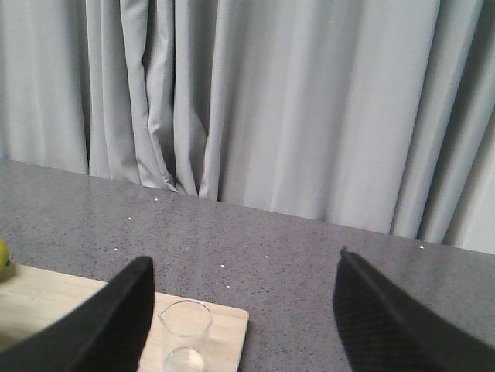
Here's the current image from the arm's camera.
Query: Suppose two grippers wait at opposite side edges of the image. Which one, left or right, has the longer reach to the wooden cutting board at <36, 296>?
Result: right
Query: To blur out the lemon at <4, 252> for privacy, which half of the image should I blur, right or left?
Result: left
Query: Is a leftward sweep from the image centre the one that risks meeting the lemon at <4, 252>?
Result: yes
